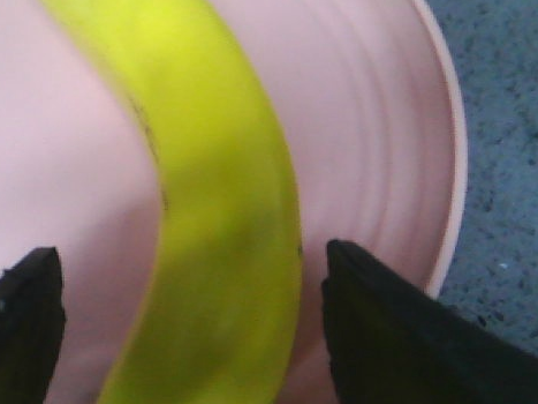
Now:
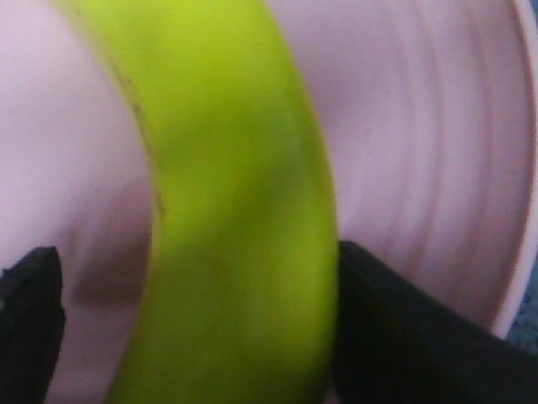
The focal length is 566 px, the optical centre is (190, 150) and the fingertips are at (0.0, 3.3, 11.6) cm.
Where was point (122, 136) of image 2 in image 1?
[137, 163]
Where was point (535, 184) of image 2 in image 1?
[455, 183]
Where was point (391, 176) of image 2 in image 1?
[350, 189]
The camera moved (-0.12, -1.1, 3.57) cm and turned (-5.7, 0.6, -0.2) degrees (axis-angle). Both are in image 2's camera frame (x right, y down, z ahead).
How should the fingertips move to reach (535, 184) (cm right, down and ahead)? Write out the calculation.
Same point in image 1: (455, 183)
Lens distortion: small
With the camera's turn undone = (455, 183) rotated by (5.7, -0.6, 0.2) degrees = (448, 128)
Shift in x = 448 − 535 = -87 px
Pixels from centre = 448 − 190 = 258 px
Depth = (focal length × move right − pixels from centre × move ahead) ÷ shift = (566 × (-0.12) − 258 × 3.57) ÷ (-87) = (-67.92 − 921.06) ÷ (-87) = -988.98 ÷ (-87) = 11.4 cm
Right of the camera = (x − centre x) × depth ÷ focal length = (535 − 190) × 11.4 ÷ 566 = 6.9 cm
Down from the camera = (y − centre y) × depth ÷ focal length = (184 − 150) × 11.4 ÷ 566 = 0.7 cm
From the fingertips = (right, down, depth) − fingertips = (6.9, 0.7, 11.4) − (0.0, 3.3, 11.6) = (6.9, -2.6, -0.2) cm
Between the fingers? no
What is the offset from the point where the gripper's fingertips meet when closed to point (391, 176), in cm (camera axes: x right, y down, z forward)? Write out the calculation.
Same point in image 1: (350, 189)
Lens distortion: small
With the camera's turn undone = (350, 189) rotated by (5.7, -0.6, 0.2) degrees = (343, 133)
Shift in x = 343 − 391 = -48 px
Pixels from centre = 343 − 190 = 153 px
Depth = (focal length × move right − pixels from centre × move ahead) ÷ shift = (566 × (-0.12) − 153 × 3.57) ÷ (-48) = (-67.92 − 546.21) ÷ (-48) = -614.13 ÷ (-48) = 12.8 cm
Right of the camera = (x − centre x) × depth ÷ focal length = (391 − 190) × 12.8 ÷ 566 = 4.5 cm
Down from the camera = (y − centre y) × depth ÷ focal length = (176 − 150) × 12.8 ÷ 566 = 0.6 cm
From the fingertips = (right, down, depth) − fingertips = (4.5, 0.6, 12.8) − (0.0, 3.3, 11.6) = (4.5, -2.7, 1.2) cm
Between the fingers? no
